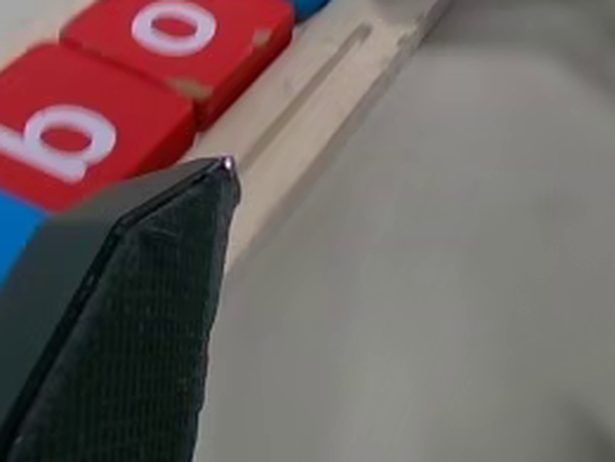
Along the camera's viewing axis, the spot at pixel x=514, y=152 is 17.1 centimetres out.
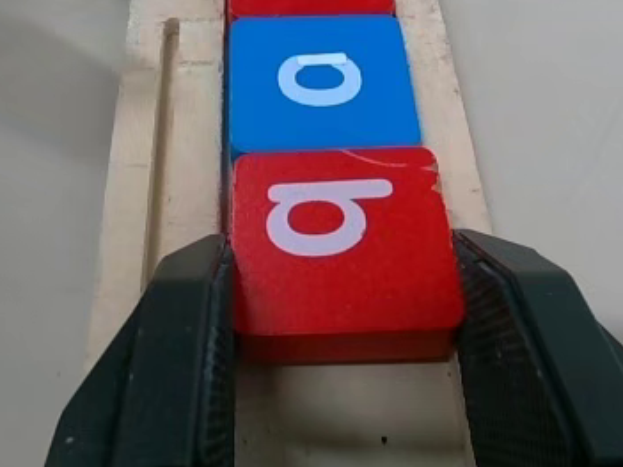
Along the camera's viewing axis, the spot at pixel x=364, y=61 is 12.2 centimetres out.
